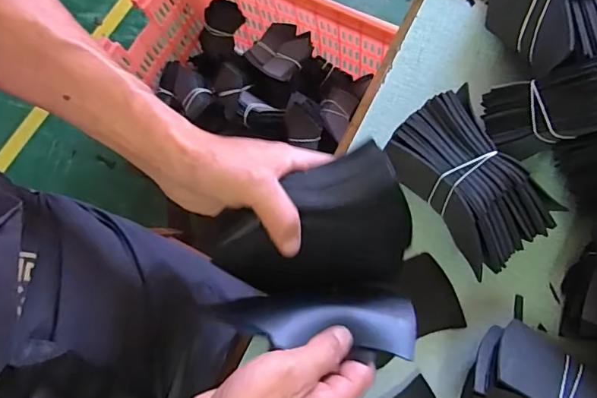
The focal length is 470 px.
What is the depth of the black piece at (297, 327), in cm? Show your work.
Opposite edges: (217, 316), (415, 316)
Real size ≈ 14.1 cm
Size in pixels = 415 − 217 = 198 px
Depth = focal length × real size / size in pixels = 470 × 14.1 / 198 = 33.5 cm
